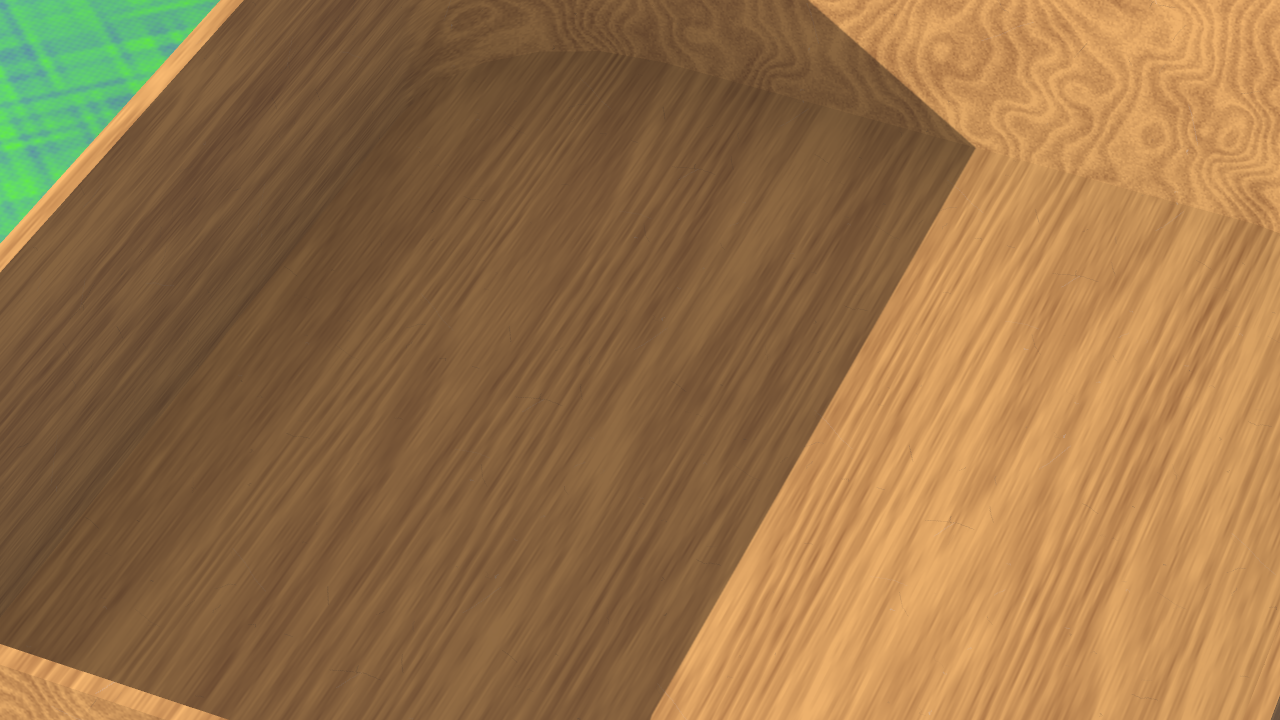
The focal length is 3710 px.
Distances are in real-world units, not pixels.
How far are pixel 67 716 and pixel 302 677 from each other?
0.287 ft

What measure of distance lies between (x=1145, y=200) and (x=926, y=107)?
41mm

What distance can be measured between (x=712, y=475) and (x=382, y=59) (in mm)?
103

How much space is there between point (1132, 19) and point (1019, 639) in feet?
0.403

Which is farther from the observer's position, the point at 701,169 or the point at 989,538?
the point at 701,169

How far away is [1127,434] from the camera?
0.588m

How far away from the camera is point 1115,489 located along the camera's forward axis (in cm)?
57.7

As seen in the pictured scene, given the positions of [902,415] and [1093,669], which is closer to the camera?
[1093,669]

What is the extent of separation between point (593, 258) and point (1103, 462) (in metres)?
0.093

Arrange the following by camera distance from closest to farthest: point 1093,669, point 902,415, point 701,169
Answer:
point 1093,669
point 902,415
point 701,169

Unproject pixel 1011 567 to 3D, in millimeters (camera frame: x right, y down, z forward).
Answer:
(56, 31, 562)

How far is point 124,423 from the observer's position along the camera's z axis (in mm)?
565

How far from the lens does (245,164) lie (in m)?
0.582

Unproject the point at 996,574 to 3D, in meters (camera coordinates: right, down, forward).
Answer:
(0.054, 0.032, 0.561)

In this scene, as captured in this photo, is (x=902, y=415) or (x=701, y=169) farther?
(x=701, y=169)

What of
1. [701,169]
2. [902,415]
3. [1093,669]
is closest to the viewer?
[1093,669]

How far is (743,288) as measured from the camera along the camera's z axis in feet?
2.006

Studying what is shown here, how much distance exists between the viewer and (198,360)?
586 mm

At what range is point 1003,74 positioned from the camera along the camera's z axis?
63.5 centimetres

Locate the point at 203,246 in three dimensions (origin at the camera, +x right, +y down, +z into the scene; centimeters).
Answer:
(-6.8, -1.8, 57.5)

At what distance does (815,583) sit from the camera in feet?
1.826

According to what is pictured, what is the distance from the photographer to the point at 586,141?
0.641 meters

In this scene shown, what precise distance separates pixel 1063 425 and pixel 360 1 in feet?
0.440
